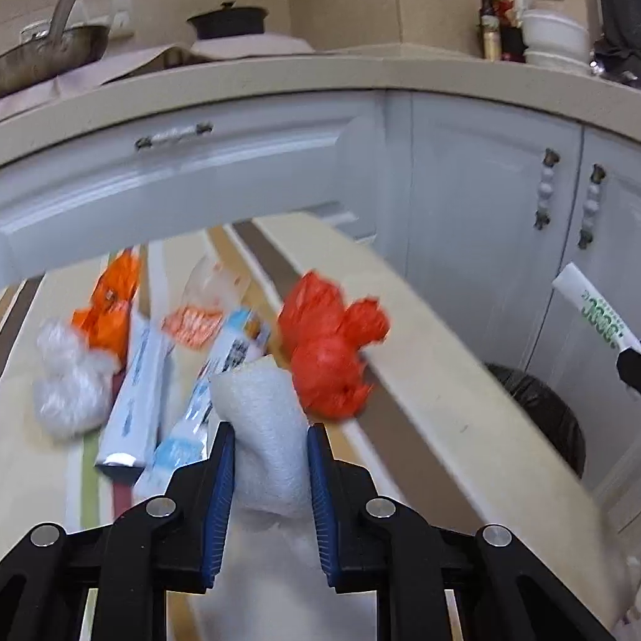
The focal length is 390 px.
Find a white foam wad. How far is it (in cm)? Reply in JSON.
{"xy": [265, 417], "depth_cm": 11.7}
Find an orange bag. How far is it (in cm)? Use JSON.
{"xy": [327, 350], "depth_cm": 19.9}
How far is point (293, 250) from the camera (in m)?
0.39
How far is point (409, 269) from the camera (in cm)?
79.1
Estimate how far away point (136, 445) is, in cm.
18.3
